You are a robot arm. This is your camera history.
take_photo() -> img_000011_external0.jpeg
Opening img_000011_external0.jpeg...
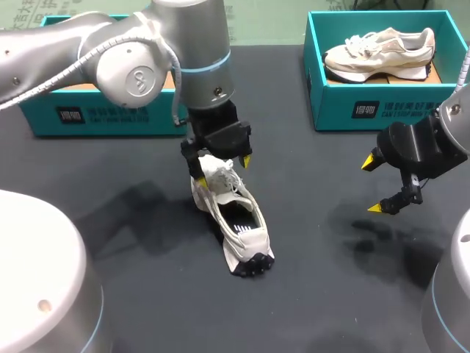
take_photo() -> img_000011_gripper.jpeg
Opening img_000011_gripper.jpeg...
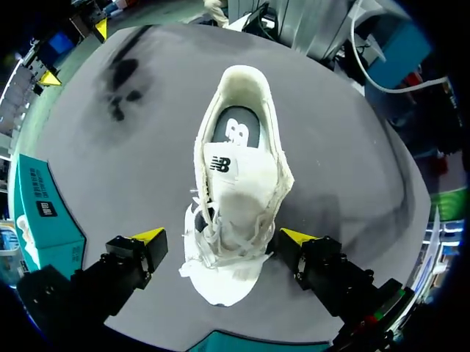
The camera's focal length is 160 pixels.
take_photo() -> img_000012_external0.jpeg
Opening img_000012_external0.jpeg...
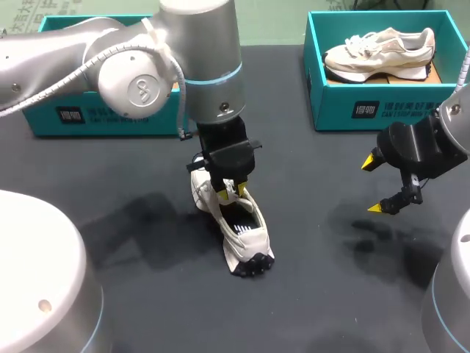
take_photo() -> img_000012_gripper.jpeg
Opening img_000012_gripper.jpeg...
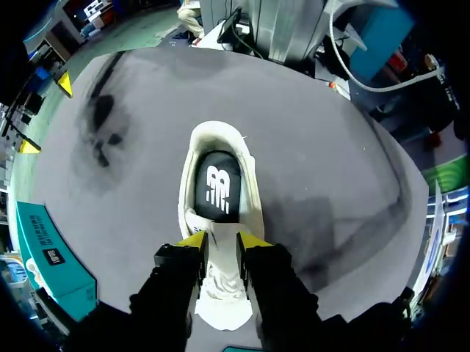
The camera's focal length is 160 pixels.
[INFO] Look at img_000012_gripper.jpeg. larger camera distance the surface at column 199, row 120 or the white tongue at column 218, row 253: The surface at column 199, row 120
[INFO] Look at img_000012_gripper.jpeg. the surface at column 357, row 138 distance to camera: 25.1 cm
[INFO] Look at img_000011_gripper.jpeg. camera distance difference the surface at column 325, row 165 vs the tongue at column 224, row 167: 8.5 cm
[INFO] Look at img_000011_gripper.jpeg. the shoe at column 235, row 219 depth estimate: 13.7 cm
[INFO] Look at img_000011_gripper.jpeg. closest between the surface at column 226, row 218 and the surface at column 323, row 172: The surface at column 226, row 218
